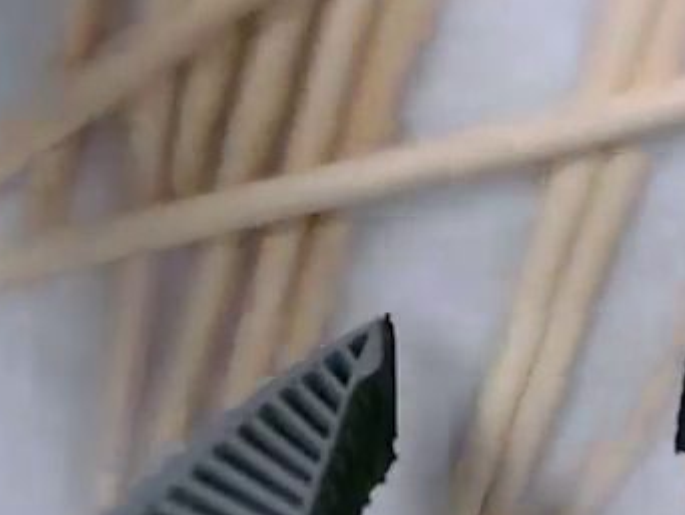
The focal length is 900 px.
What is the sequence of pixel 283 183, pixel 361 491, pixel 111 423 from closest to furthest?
pixel 361 491 → pixel 283 183 → pixel 111 423

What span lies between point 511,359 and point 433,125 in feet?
0.13

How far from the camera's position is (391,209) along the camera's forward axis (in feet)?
0.45

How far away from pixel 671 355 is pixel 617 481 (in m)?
0.02

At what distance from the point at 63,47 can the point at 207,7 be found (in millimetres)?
23

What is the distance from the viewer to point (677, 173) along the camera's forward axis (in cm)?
12.5

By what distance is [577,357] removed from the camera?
0.459 feet

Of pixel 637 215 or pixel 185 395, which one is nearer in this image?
pixel 637 215

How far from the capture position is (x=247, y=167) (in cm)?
13.7

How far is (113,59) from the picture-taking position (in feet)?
0.44

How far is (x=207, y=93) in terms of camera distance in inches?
5.29

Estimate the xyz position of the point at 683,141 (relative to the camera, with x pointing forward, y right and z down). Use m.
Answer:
(0.123, 0.048, -0.016)

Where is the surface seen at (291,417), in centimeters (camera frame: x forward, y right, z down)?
(11.1, -0.6, 1.9)

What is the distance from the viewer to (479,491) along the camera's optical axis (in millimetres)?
152

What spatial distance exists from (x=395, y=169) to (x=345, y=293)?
2.3 centimetres

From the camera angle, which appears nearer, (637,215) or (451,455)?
(637,215)

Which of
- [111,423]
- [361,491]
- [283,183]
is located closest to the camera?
[361,491]

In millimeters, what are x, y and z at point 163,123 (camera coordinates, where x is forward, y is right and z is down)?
(138, -27, -20)

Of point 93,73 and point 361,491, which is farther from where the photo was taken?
point 93,73

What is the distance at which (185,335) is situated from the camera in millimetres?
150

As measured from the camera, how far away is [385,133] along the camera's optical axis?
13.0 centimetres

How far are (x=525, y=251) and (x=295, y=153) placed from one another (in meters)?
0.04

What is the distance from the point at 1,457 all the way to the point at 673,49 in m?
0.13
